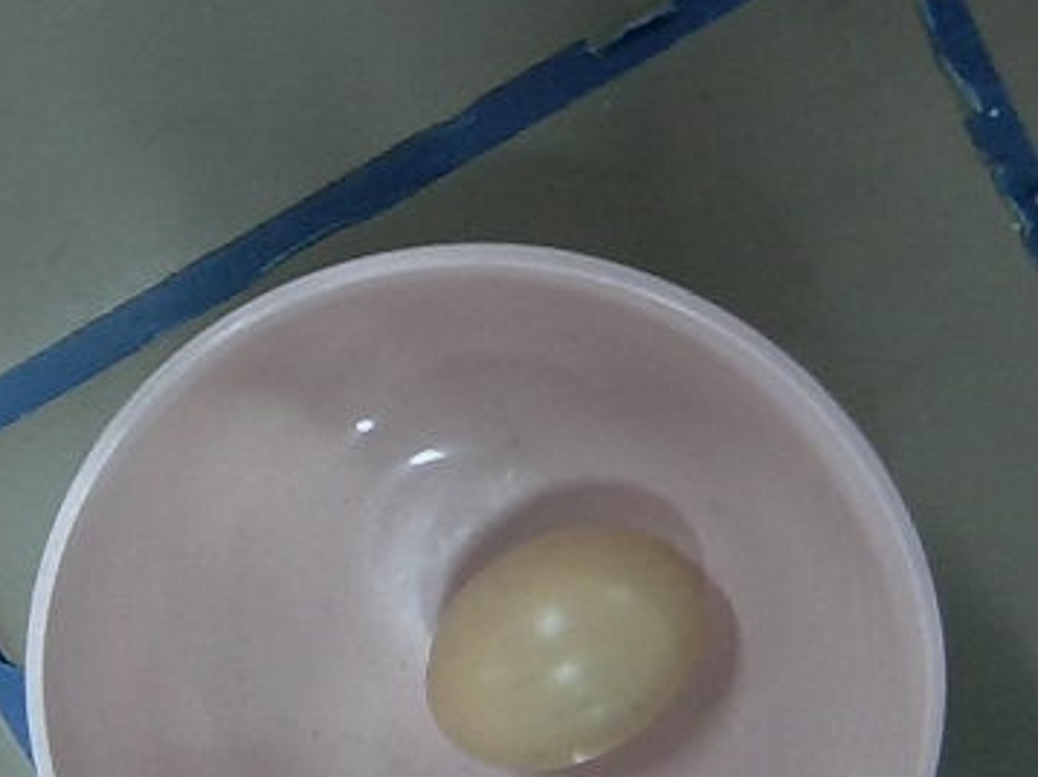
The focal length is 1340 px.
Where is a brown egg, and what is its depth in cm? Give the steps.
Position in the image: (569, 645)
Edge pixels: (442, 730), (690, 564)
Apparent size = sqrt((690 - 442)^2 + (730 - 564)^2) = 298 px
Real size: about 5.9 cm
Distance = focal length * real size / apparent size = 1340 * 5.9 / 298 = 26.5 cm
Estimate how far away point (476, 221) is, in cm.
27.5
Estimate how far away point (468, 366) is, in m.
0.262
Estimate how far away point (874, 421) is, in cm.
27.9
